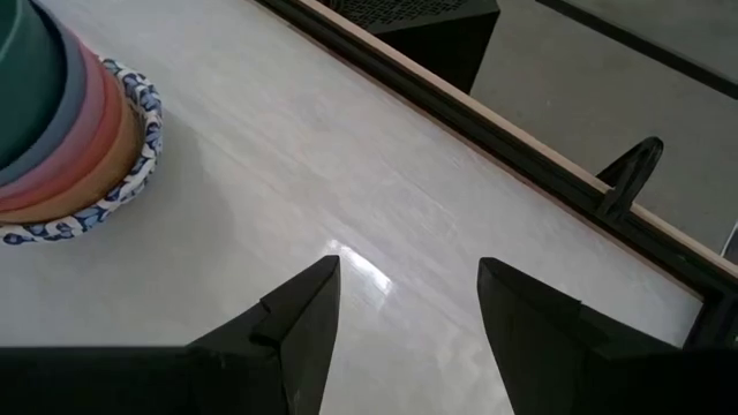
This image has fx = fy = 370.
the black frame rail at (713,332) offset from gripper (L/R) - 27.5 cm right
shift to point the gripper at the dark green bowl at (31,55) - 21.5 cm left / 6.4 cm up
camera-to-black frame rail at (713,332) distance - 30.9 cm
